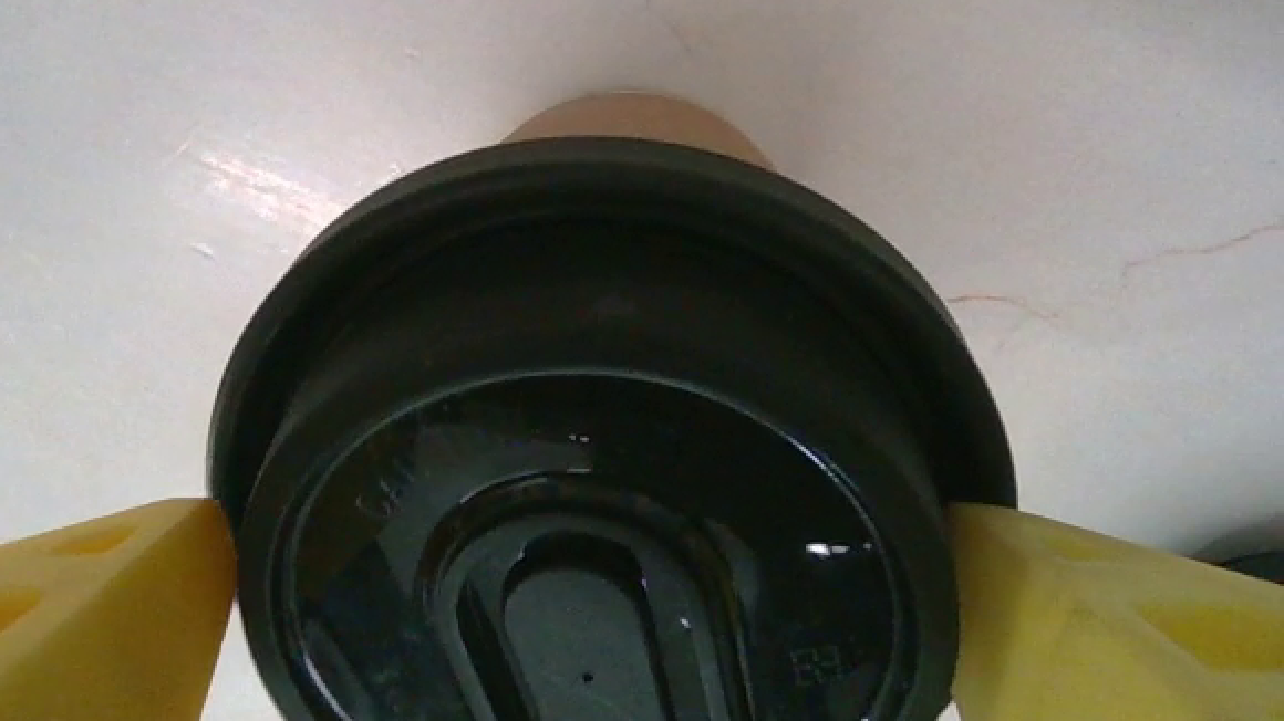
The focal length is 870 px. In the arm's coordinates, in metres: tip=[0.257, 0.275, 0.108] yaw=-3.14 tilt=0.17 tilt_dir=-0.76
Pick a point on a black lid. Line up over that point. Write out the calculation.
Black lid: at (598, 434)
Where the gripper would land: (583, 545)
Gap right in the image ≈ 0.002 m
Gap up in the image ≈ 0.018 m
Image right, in the arm's axes = (cos(yaw), sin(yaw)) = (cos(-3.14), sin(-3.14)) = (-1.000, -0.002)
Image up, in the arm's axes = (-sin(yaw), cos(yaw)) = (0.002, -1.000)
Move = gap right × image right + gap up × image up = 0.002 × (-1.000, -0.002) + 0.018 × (0.002, -1.000) = (-0.002, -0.018) m
Target = tip + move = (0.257, 0.275) + (-0.002, -0.018) = (0.255, 0.257) m
Distance to move = √((-0.002)² + (-0.018)²) = 0.018 m
Lined up before the move (within 0.02 m)? 0.018 < 0.02, so yes
